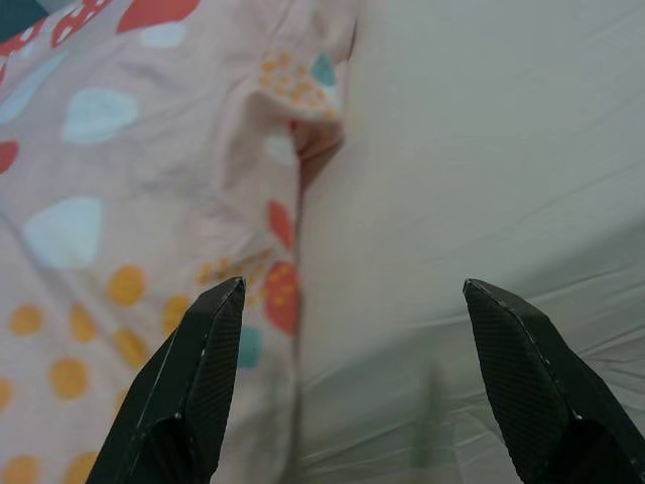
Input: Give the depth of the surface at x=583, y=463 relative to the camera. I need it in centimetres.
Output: Approximately 7.1 centimetres.
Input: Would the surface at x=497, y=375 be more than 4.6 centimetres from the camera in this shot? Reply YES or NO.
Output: YES
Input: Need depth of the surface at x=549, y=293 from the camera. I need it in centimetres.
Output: About 19.2 centimetres.
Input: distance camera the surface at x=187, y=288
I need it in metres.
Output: 0.183 metres, roughly.
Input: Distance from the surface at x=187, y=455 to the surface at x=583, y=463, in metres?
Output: roughly 0.068 metres
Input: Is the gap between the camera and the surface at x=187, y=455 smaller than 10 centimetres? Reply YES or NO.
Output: YES
